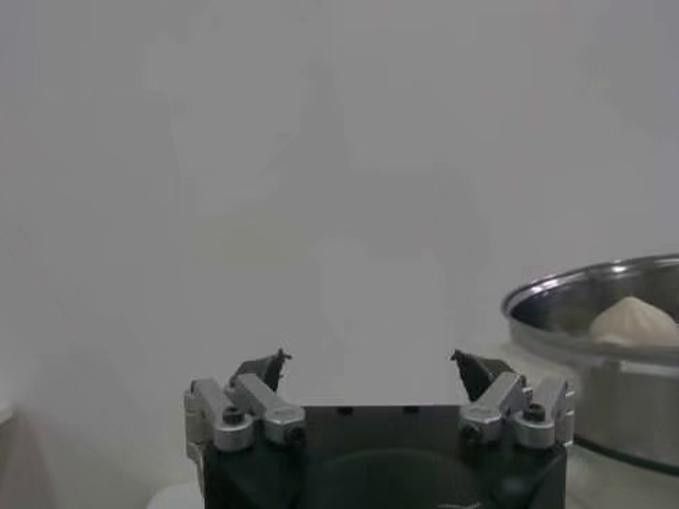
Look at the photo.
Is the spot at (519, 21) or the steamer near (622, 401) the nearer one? The nearer to the camera, of the spot at (519, 21) and the steamer near (622, 401), is the steamer near (622, 401).
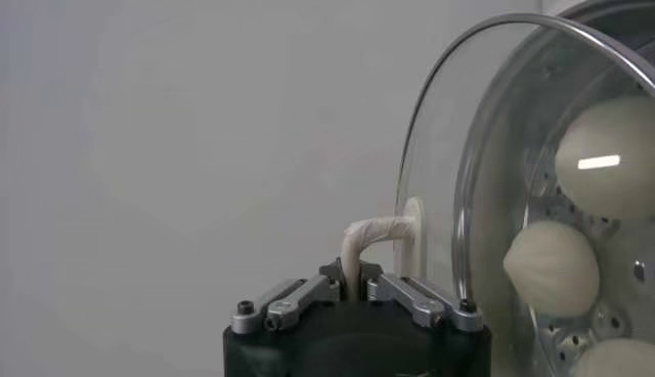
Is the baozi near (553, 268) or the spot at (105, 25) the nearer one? The nearer to the camera, of the baozi near (553, 268) and the spot at (105, 25), is the baozi near (553, 268).
